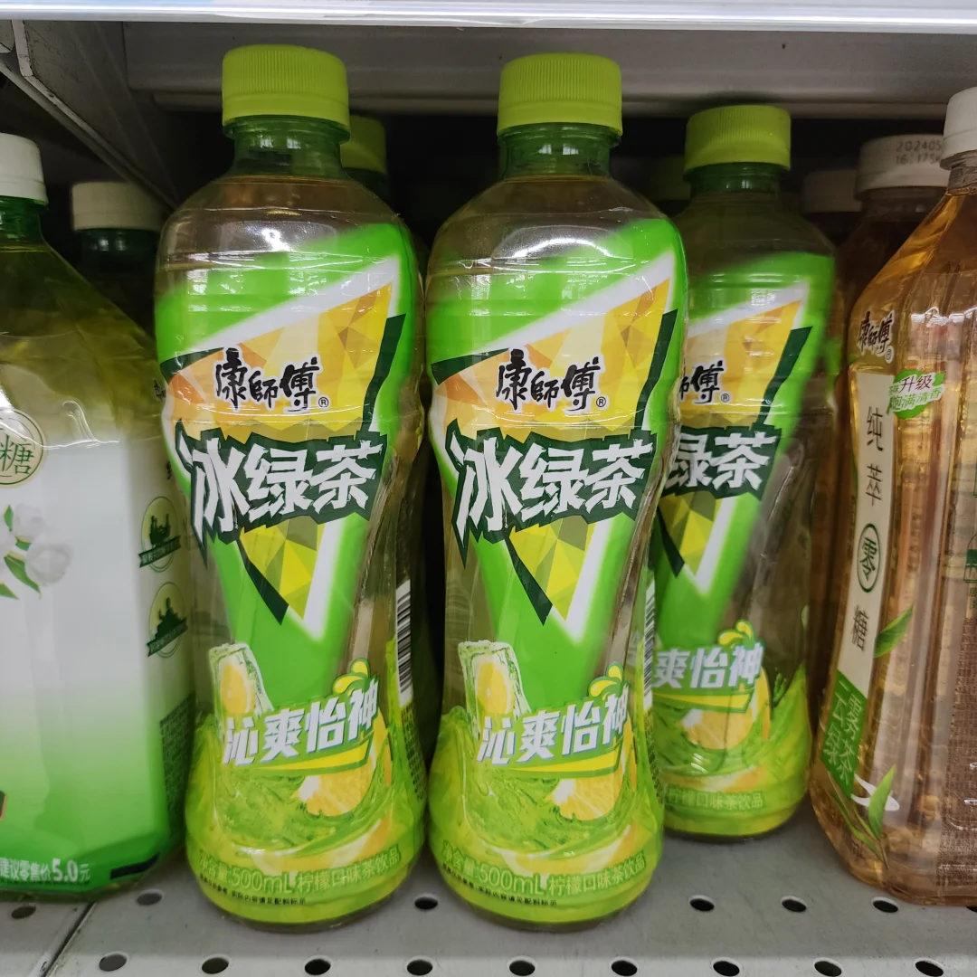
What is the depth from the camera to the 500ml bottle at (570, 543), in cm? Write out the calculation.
Opposite edges: (553, 55), (553, 925)
Actual size across the view: about 23.6 cm
Size in pixels = 925 - 55 = 870 px
Focal length: about 870 px
Depth = focal length * actual size / size in pixels = 870 * 23.6 / 870 = 23.6 cm
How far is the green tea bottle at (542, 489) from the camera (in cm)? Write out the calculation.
Opposite edges: (553, 54), (553, 924)
Actual size across the view: about 23.6 cm
Size in pixels = 924 - 54 = 870 px
Depth = focal length * actual size / size in pixels = 870 * 23.6 / 870 = 23.6 cm
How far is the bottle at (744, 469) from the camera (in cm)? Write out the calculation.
Opposite edges: (762, 106), (721, 835)
Actual size across the view: about 23.5 cm
Size in pixels = sqrt((762 - 721)^2 + (835 - 106)^2) = 730 px
Depth = focal length * actual size / size in pixels = 870 * 23.5 / 730 = 28.0 cm
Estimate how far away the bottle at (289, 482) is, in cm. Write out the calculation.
Opposite edges: (289, 44), (289, 925)
Actual size across the view: about 23.6 cm
Size in pixels = 925 - 44 = 881 px
Depth = focal length * actual size / size in pixels = 870 * 23.6 / 881 = 23.3 cm
